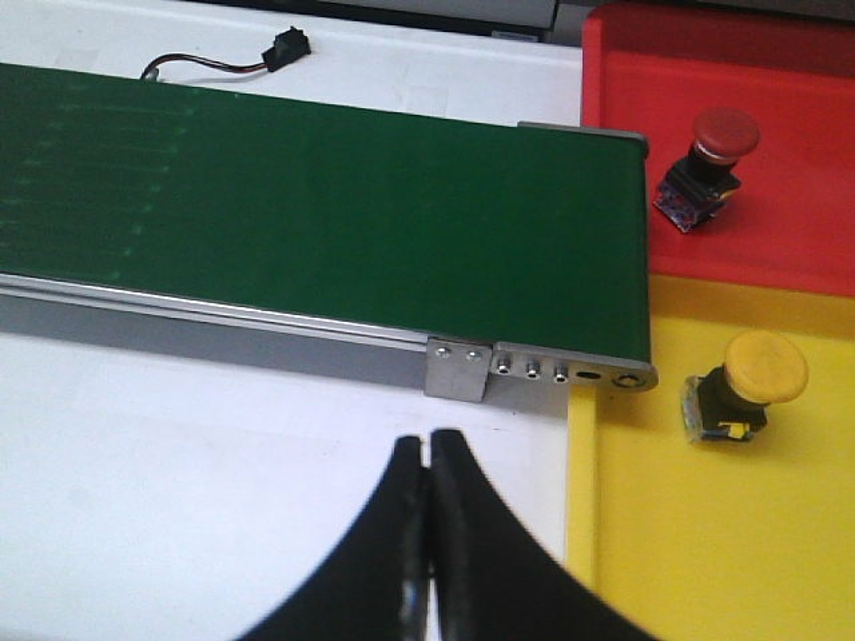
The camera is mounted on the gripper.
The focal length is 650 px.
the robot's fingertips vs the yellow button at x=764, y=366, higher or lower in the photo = Lower.
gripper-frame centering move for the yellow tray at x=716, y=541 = Right by 15 centimetres, down by 16 centimetres.
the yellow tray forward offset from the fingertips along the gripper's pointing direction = 17 centimetres.
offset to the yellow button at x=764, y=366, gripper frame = Right by 16 centimetres, down by 6 centimetres, forward by 18 centimetres.
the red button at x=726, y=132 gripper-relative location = Right by 18 centimetres, up by 3 centimetres, forward by 30 centimetres.
